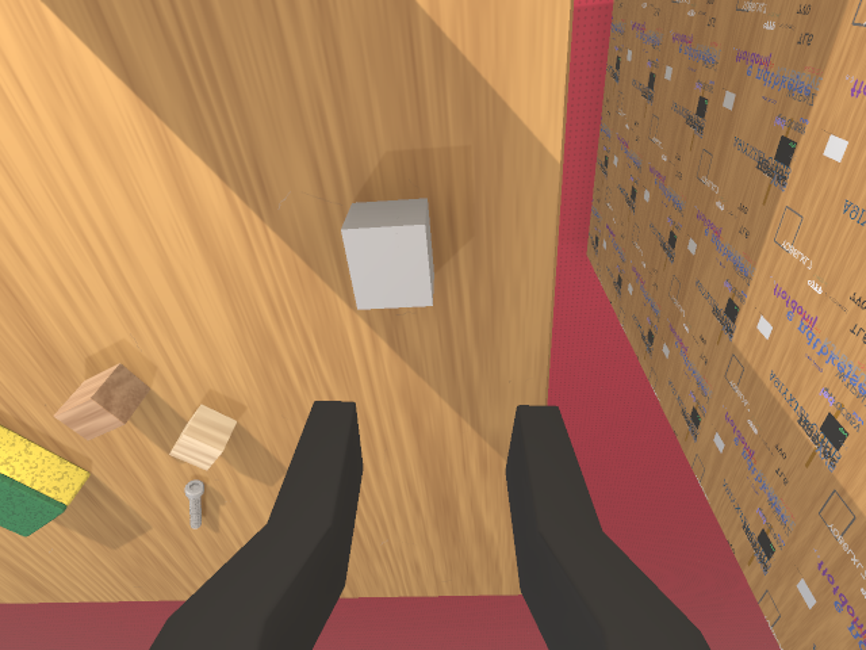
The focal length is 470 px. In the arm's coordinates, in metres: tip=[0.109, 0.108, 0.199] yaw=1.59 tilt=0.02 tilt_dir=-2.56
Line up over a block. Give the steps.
Block: pixel (390, 253)
Spot straight below the gripper: (442, 167)
Gap right in the picture ≈ -0.026 m
Gap up in the picture ≈ -0.035 m
Picture right, in the arm's axes = (cos(yaw), sin(yaw)) = (cos(1.59), sin(1.59)) = (-0.019, 1.000)
Picture up, in the arm's axes = (-sin(yaw), cos(yaw)) = (-1.000, -0.019)
Move = gap right · picture right + gap up · picture up = -0.026 · (-0.019, 1.000) + (-0.035) · (-1.000, -0.019) = (0.035, -0.025) m
New position = tip + move = (0.109, 0.108) + (0.035, -0.025) = (0.144, 0.083) m
Distance to move = √(0.035² + (-0.025)²) = 0.043 m
Already lined up (within 0.02 m)? 0.043 ≥ 0.02, so no
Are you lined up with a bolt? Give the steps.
Bolt: pixel (195, 501)
Spot straight below the gripper: (442, 167)
Gap right in the picture ≈ -0.214 m
Gap up in the picture ≈ -0.305 m
Picture right, in the arm's axes = (cos(yaw), sin(yaw)) = (cos(1.59), sin(1.59)) = (-0.019, 1.000)
Picture up, in the arm's axes = (-sin(yaw), cos(yaw)) = (-1.000, -0.019)
Move = gap right · picture right + gap up · picture up = -0.214 · (-0.019, 1.000) + (-0.305) · (-1.000, -0.019) = (0.309, -0.208) m
New position = tip + move = (0.109, 0.108) + (0.309, -0.208) = (0.418, -0.100) m
Distance to move = √(0.309² + (-0.208)²) = 0.372 m
Lined up (within 0.02 m)? 0.372 ≥ 0.02, so no
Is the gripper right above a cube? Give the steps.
Cube: pixel (203, 438)
Spot straight below the gripper: (442, 167)
Gap right in the picture ≈ -0.172 m
Gap up in the picture ≈ -0.198 m
Picture right, in the arm's axes = (cos(yaw), sin(yaw)) = (cos(1.59), sin(1.59)) = (-0.019, 1.000)
Picture up, in the arm's axes = (-sin(yaw), cos(yaw)) = (-1.000, -0.019)
Move = gap right · picture right + gap up · picture up = -0.172 · (-0.019, 1.000) + (-0.198) · (-1.000, -0.019) = (0.201, -0.168) m
New position = tip + move = (0.109, 0.108) + (0.201, -0.168) = (0.310, -0.060) m
Distance to move = √(0.201² + (-0.168)²) = 0.262 m
Lined up (within 0.02 m)? 0.262 ≥ 0.02, so no
